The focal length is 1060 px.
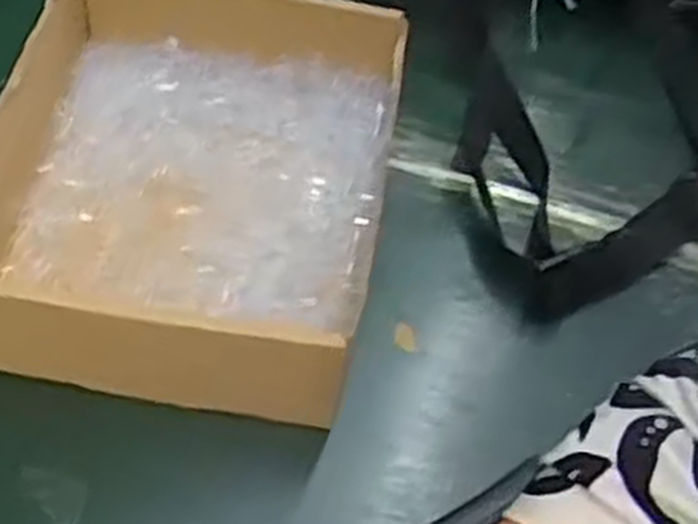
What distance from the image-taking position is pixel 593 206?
0.561m

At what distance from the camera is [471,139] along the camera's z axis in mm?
586

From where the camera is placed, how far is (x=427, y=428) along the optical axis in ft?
1.563

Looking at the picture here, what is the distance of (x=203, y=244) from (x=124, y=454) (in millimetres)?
110

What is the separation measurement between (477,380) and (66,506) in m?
0.189

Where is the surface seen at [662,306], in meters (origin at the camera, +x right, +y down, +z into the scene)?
(0.156, 0.022, 0.531)

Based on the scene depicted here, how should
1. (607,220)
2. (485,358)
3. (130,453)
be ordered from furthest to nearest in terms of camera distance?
1. (607,220)
2. (485,358)
3. (130,453)

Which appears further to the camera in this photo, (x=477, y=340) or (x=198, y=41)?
(x=198, y=41)

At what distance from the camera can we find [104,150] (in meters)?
0.536

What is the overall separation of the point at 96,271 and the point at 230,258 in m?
0.063

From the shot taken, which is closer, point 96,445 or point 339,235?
point 96,445

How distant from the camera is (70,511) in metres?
0.436

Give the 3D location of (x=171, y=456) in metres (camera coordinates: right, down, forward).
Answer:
(-0.076, 0.082, 0.457)

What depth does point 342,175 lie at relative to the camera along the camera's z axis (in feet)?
1.715

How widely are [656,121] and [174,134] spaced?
11.08 inches

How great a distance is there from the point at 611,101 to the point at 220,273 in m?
0.263

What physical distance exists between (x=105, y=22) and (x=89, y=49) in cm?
1.9

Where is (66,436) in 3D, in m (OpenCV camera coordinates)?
(-0.121, 0.074, 0.458)

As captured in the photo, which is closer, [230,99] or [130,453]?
[130,453]

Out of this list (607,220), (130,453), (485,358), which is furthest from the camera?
(607,220)

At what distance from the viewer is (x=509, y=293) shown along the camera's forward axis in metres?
0.521

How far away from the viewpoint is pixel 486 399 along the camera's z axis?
0.490m

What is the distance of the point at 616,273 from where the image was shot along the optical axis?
52.3 cm
